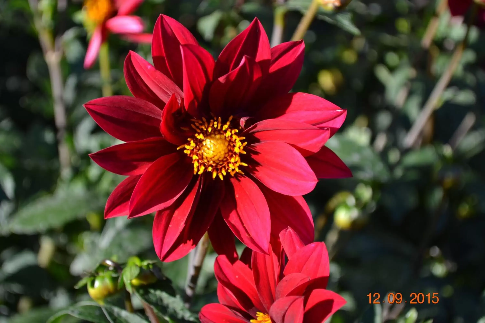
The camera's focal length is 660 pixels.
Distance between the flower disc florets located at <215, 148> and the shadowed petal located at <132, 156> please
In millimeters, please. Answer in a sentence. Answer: Taking depth into account, the flower disc florets located at <215, 148> and the shadowed petal located at <132, 156> are 39 mm apart.
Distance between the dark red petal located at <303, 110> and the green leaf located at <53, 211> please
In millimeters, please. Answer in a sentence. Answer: Taking depth into account, the dark red petal located at <303, 110> and the green leaf located at <53, 211> are 162 mm apart.
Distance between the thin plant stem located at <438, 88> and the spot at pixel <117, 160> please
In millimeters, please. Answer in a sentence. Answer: Taking depth into account, the thin plant stem located at <438, 88> and the spot at pixel <117, 160> are 230 mm apart.
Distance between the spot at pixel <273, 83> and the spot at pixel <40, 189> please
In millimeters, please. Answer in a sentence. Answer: Taking depth into account, the spot at pixel <273, 83> and the spot at pixel <40, 189> are 196 mm apart.
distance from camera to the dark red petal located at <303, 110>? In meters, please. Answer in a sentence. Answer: From the lens, the dark red petal located at <303, 110> is about 0.249 m away.
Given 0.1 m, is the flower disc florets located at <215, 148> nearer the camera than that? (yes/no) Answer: no
